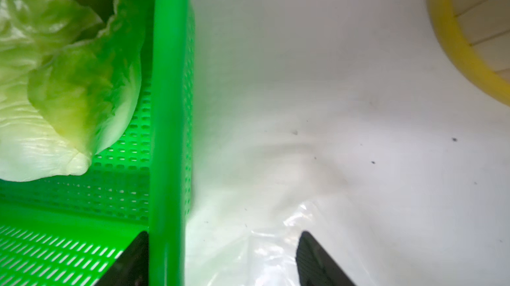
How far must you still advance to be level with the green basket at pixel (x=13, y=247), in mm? 48 mm ahead.
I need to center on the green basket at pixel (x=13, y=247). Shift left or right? Left for the green basket at pixel (x=13, y=247).
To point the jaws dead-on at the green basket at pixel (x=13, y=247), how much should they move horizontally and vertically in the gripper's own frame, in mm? Go 166 mm to the left and 75 mm down.
